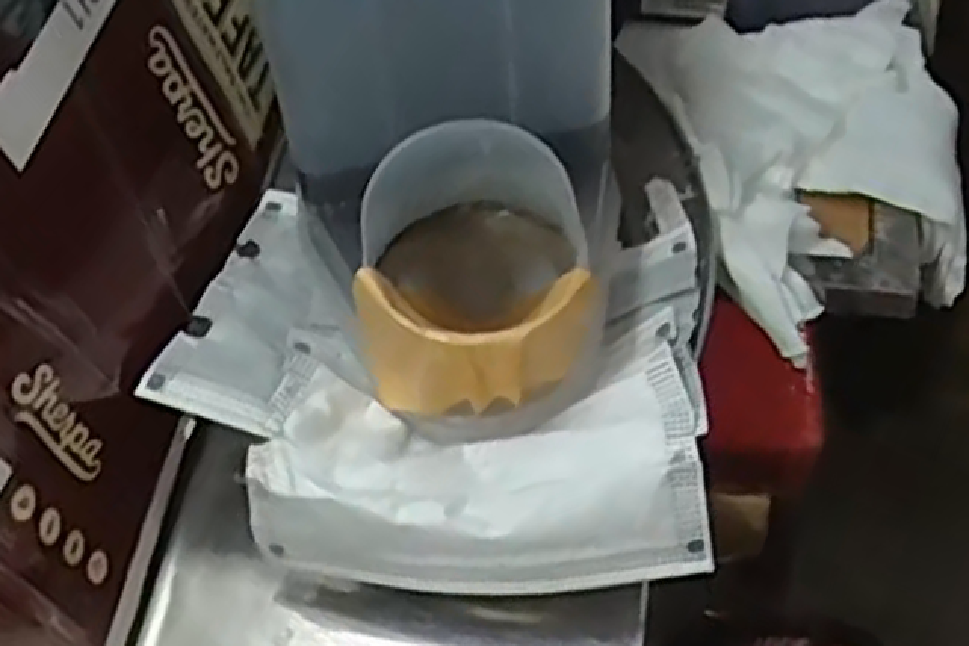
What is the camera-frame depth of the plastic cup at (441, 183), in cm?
41.8
